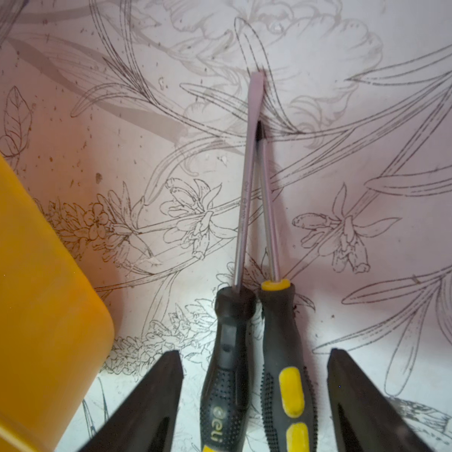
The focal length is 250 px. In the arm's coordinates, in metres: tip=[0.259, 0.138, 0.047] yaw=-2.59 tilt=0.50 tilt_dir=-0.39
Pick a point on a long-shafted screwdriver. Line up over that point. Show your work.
Long-shafted screwdriver: at (288, 400)
Where the gripper would land: (271, 335)
Error right in the image ≈ 0.010 m
Error up in the image ≈ -0.025 m
Image right, in the arm's axes = (cos(yaw), sin(yaw)) = (cos(-2.59), sin(-2.59)) = (-0.852, -0.524)
Image up, in the arm's axes = (-sin(yaw), cos(yaw)) = (0.524, -0.852)
Move = error right · image right + error up · image up = 0.010 · (-0.852, -0.524) + (-0.025) · (0.524, -0.852) = (-0.022, 0.016) m
Target = tip + move = (0.259, 0.138) + (-0.022, 0.016) = (0.237, 0.154) m
Length of the move = √((-0.022)² + 0.016²) = 0.027 m
Lined up before the move (within 0.02 m)? 0.027 ≥ 0.02, so no
